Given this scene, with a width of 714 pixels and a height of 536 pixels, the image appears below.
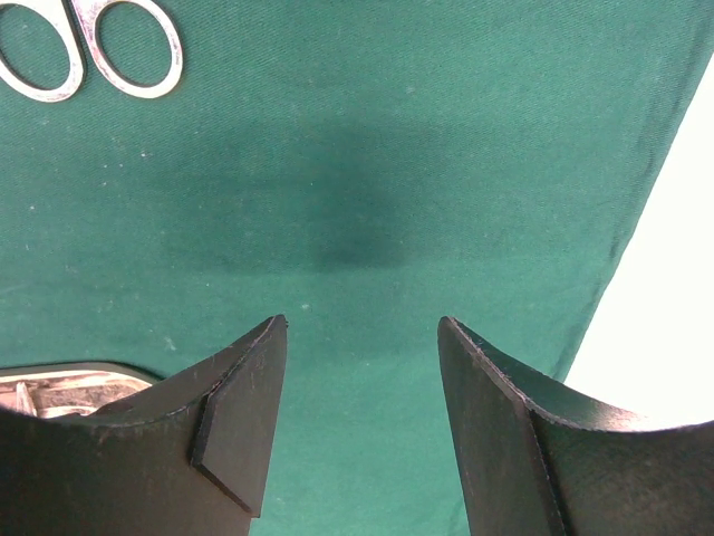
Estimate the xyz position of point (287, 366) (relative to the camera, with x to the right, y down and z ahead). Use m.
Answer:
(-0.036, 0.042, 0.203)

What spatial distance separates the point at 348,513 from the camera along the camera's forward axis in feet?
0.917

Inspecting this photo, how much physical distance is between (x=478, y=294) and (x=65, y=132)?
163 millimetres

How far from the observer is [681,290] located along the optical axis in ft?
0.661

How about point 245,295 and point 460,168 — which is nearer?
point 460,168

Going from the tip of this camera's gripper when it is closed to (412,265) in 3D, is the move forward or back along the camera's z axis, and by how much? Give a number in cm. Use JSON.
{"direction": "forward", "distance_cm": 2.9}

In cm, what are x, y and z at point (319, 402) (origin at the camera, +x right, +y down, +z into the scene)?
(-2.3, 6.4, 21.9)

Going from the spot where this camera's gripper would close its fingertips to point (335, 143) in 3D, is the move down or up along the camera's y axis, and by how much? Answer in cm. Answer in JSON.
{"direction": "up", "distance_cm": 6.3}

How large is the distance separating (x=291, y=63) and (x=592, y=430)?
0.129m

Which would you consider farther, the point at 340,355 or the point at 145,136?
the point at 340,355

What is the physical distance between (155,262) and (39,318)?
2.30 inches

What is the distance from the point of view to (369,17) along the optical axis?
5.11 inches

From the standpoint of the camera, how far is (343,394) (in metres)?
0.217

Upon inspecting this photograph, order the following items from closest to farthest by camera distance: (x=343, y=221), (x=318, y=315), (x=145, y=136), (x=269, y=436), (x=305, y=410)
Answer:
(x=269, y=436) → (x=145, y=136) → (x=343, y=221) → (x=318, y=315) → (x=305, y=410)

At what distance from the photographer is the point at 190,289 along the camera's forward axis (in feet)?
0.579

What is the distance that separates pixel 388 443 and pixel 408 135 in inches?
6.62

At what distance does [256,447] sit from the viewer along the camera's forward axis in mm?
108

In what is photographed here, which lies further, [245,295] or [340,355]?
[340,355]

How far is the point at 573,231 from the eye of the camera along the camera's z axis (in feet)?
0.581

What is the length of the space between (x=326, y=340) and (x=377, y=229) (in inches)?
2.31

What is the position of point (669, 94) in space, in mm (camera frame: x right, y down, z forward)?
(105, -63, 150)

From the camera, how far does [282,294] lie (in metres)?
0.181

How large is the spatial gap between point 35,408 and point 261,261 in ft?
0.415

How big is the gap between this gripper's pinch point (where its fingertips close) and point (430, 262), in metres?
0.046

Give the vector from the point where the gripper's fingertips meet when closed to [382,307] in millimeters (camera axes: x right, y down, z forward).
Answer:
(8, -4, 40)

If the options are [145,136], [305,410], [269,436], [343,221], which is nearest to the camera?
[269,436]

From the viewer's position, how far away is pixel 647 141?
0.520 ft
